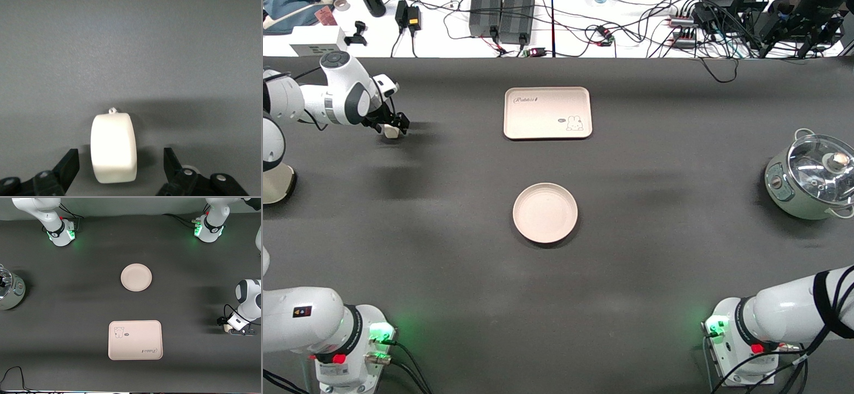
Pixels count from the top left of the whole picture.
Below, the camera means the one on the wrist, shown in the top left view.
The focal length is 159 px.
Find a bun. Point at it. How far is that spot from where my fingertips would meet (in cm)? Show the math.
Where the fingertips would meet: at (121, 159), depth ≈ 16.4 cm
Bun: at (113, 146), depth ≈ 12.5 cm
Ahead = object depth - fingertip depth = 12.5 - 16.4 = -3.9 cm
Right of the fingertips ≈ -0.4 cm
Down from the fingertips ≈ -2.5 cm
Total distance = sqrt(ahead^2 + right^2 + down^2) = sqrt((-3.9)^2 + (-0.4)^2 + (-2.5)^2) = 4.6 cm
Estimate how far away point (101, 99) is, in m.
0.156
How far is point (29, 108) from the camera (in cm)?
15.9
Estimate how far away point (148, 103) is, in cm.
15.5
